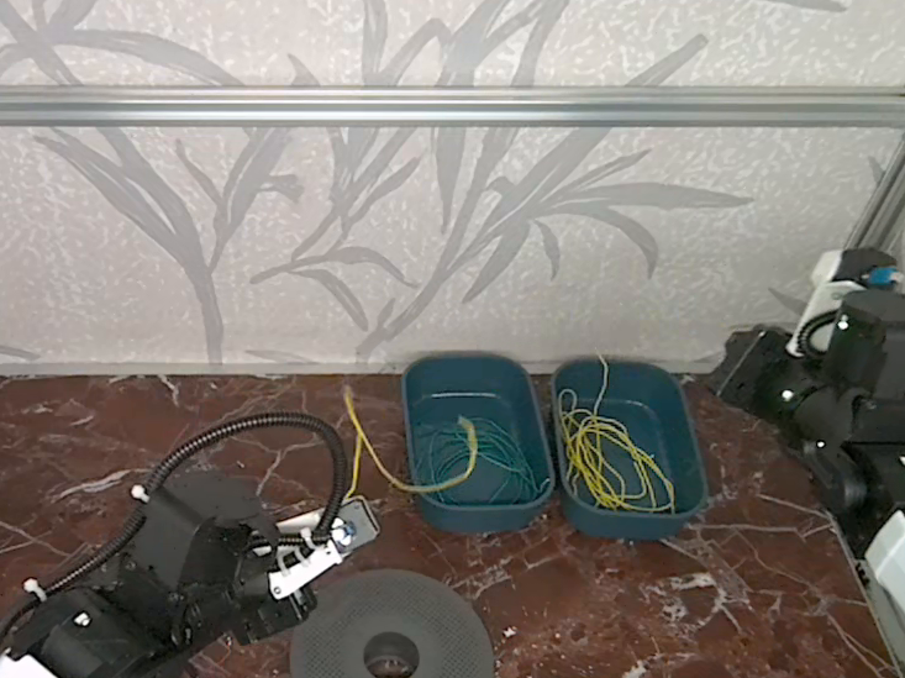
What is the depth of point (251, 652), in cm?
97.5
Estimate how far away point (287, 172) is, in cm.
105.5
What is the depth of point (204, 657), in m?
0.97
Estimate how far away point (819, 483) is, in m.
0.60
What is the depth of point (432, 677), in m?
0.88
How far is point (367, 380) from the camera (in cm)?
123.7
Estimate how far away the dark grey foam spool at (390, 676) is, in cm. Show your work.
Actual span ≈ 18.9 cm
Endpoints: (293, 676), (488, 676)
Span in the image = 488 - 293 = 195 px
Focal length ≈ 910 px
Depth = focal length · actual span / span in the image = 910 · 18.9 / 195 = 88.2 cm
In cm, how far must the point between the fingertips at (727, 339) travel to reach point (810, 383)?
14.7
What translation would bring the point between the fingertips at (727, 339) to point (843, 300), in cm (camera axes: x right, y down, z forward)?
-1.1, -0.1, -19.9
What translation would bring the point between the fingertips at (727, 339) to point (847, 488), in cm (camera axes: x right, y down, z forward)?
-2.8, 12.2, -23.3
